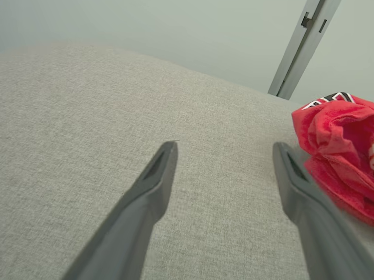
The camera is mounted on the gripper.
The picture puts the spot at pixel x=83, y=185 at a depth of 206 millimetres.
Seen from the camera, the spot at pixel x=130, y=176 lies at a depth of 220 millimetres.
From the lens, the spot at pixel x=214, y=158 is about 253 millimetres away.
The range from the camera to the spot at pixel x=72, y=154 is 228 millimetres.
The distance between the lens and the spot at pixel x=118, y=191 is 207 millimetres.
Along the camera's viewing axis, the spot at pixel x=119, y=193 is 206 millimetres out.
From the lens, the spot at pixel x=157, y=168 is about 95 millimetres away.
